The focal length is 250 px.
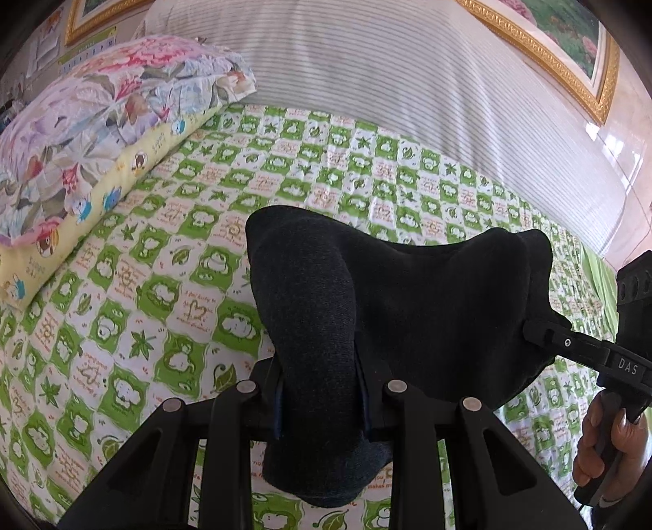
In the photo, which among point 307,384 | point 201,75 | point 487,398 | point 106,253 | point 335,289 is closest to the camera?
point 307,384

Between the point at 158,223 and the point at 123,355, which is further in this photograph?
the point at 158,223

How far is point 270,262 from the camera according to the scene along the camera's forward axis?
12.5 centimetres

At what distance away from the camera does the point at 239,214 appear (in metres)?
0.26

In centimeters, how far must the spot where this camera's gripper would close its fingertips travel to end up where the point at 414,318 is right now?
5.8

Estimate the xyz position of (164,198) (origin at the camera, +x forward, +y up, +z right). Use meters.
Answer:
(0.255, 0.093, -0.191)

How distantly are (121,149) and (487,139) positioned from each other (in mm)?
591

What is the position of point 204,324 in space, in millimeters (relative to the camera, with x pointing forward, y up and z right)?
(183, -40, -93)

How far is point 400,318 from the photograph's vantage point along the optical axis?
14.2 centimetres

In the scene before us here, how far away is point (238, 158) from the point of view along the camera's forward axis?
0.33 meters

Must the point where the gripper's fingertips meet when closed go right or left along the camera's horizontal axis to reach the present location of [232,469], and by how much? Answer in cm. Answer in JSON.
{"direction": "left", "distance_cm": 2.2}

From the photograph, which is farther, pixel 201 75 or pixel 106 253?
pixel 201 75

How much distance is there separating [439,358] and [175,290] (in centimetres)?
21.2

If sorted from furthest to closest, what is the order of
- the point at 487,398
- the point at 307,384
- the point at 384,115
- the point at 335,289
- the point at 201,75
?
the point at 384,115, the point at 201,75, the point at 487,398, the point at 335,289, the point at 307,384

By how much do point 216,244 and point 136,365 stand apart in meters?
0.14

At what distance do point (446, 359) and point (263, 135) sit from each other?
41.0 centimetres

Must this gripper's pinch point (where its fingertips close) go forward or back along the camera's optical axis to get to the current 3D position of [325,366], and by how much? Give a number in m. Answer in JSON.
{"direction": "back", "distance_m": 0.044}

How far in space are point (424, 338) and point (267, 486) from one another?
14.1 centimetres

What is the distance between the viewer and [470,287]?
149 millimetres

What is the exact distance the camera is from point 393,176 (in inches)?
14.44

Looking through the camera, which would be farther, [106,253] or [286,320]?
[106,253]

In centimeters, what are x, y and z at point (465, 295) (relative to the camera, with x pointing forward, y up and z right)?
(14.8, -1.4, 9.6)

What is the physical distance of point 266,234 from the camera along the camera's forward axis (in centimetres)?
14.6

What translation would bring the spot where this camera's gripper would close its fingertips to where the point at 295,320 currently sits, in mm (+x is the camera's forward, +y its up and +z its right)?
(-30, 16, -10)

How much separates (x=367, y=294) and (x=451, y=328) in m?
0.06

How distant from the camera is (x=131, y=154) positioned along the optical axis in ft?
0.71

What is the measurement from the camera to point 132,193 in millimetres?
251
